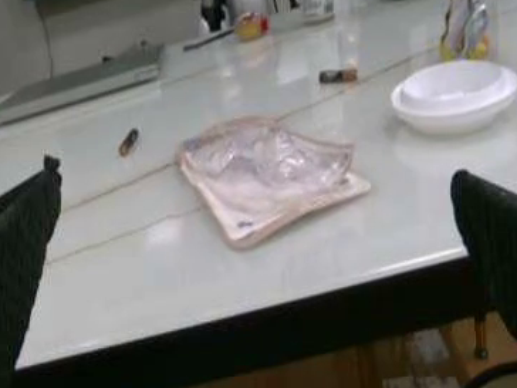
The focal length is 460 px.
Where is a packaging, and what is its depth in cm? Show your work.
Pixel: (271, 174)
Opposite edges: (203, 201), (326, 142)
Apparent size = sqrt((326 - 203)**2 + (201 - 142)**2) = 136 px
Physical size ~ 10.5 cm
Distance = focal length * physical size / apparent size = 460 * 10.5 / 136 = 35.5 cm
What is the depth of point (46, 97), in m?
0.751
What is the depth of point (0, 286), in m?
0.089
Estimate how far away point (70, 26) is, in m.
2.555
